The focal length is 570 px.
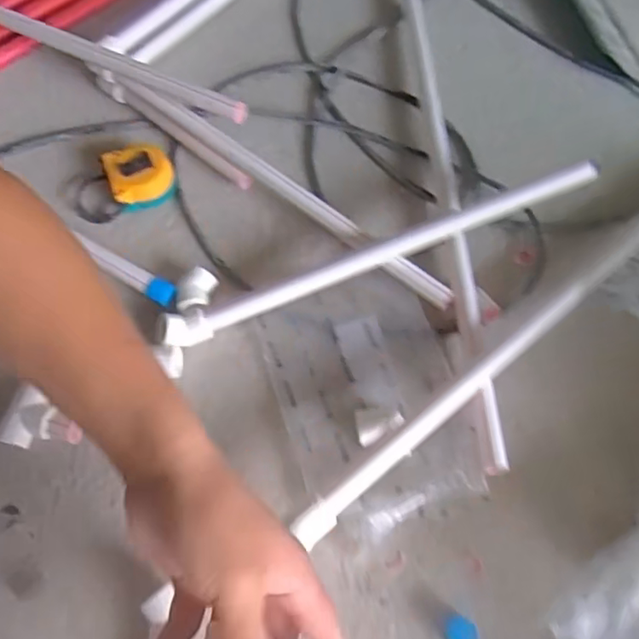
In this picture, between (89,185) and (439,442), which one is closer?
(439,442)

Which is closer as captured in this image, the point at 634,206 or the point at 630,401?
the point at 630,401

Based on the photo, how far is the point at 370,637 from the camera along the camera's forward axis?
43.5cm

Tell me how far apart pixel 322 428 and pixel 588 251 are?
0.322 m

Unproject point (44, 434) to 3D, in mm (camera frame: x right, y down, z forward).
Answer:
(-237, 99, 490)

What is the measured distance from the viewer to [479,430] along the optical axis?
49.7cm

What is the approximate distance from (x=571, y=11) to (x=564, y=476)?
55.3cm

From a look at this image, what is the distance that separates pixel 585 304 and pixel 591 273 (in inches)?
1.50

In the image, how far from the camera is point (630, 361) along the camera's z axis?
0.494 meters

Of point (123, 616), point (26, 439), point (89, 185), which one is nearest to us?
point (123, 616)

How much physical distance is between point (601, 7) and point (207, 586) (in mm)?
749

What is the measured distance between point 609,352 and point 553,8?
1.496 ft

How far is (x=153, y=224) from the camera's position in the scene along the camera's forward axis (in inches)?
23.60

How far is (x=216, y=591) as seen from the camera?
10.79 inches

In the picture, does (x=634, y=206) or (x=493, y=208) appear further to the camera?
(x=634, y=206)

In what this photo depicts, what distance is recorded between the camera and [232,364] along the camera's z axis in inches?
20.84

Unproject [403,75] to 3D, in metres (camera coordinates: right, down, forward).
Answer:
(0.098, -0.285, 0.663)

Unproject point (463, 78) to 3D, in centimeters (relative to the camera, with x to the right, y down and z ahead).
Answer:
(16.5, -27.7, 65.5)

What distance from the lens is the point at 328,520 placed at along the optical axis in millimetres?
424

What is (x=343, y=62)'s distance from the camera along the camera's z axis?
67.9 cm

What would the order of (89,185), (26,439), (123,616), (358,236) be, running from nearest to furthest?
1. (123,616)
2. (26,439)
3. (358,236)
4. (89,185)

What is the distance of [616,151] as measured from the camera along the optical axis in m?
0.630

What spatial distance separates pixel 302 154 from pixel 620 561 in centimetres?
49.1
